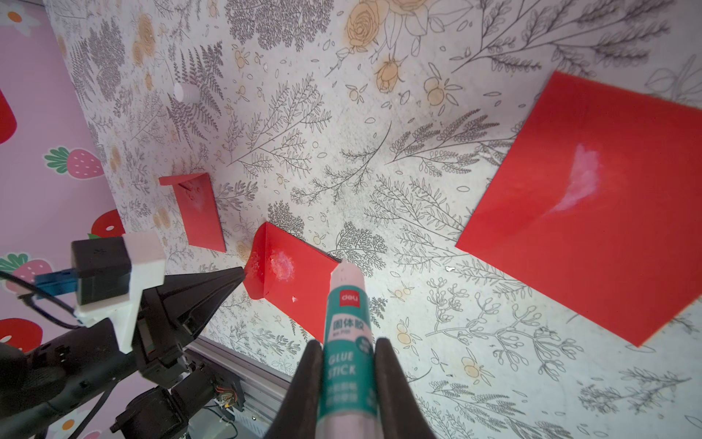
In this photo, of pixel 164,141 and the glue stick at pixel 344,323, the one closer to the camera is the glue stick at pixel 344,323.
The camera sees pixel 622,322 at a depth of 15 cm.
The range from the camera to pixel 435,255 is 20 cm.
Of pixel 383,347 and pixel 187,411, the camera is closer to pixel 383,347.
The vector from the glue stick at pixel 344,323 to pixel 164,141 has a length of 43 cm.
